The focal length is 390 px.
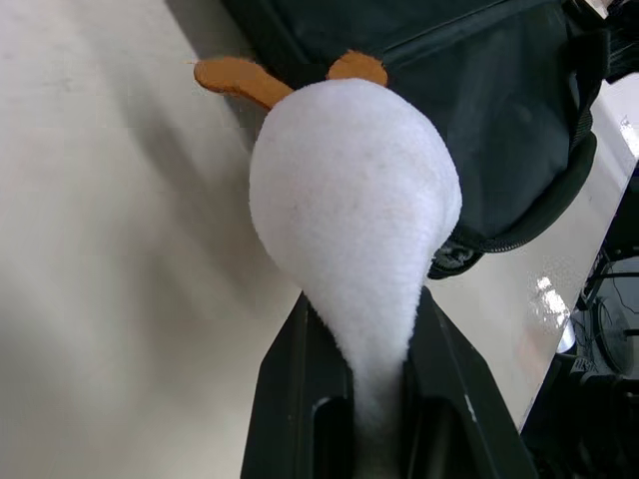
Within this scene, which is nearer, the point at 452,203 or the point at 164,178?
the point at 452,203

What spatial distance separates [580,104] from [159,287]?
28.9 centimetres

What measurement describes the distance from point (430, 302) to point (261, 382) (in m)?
0.032

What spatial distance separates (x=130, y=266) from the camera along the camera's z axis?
12.3 cm

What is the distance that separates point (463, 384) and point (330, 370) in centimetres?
2.0

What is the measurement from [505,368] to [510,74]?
166 mm

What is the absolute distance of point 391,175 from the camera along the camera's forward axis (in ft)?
0.209

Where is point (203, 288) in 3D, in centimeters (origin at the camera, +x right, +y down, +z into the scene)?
(-3.9, 1.7, 13.1)

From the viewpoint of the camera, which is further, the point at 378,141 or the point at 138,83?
the point at 138,83

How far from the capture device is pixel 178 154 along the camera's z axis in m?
0.143

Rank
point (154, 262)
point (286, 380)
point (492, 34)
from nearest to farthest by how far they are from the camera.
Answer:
point (286, 380) → point (154, 262) → point (492, 34)

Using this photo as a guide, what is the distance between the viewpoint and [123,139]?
0.134m

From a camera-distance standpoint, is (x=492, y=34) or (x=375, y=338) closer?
(x=375, y=338)

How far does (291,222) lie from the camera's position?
2.63 inches

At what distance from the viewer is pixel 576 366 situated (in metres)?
0.351

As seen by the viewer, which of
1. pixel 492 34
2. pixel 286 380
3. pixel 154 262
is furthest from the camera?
pixel 492 34

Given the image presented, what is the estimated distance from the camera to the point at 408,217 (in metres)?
0.062

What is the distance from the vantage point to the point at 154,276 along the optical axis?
0.125m

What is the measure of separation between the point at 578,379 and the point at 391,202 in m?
0.369

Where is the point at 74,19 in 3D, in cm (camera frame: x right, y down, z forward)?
(-8.6, -7.7, 13.6)

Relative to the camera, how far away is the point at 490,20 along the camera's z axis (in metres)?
0.209

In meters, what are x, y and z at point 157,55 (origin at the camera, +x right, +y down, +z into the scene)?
(-0.062, -0.070, 0.149)

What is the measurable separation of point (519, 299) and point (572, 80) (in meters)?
0.156
